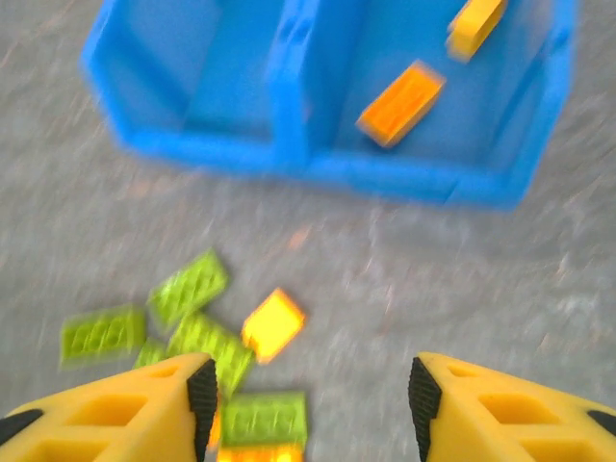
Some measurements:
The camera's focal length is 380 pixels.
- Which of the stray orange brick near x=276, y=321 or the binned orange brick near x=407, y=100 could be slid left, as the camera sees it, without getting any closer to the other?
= the stray orange brick
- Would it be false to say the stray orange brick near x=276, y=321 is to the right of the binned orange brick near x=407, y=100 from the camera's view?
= yes
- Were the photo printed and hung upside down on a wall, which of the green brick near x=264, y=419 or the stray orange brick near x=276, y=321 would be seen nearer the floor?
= the stray orange brick
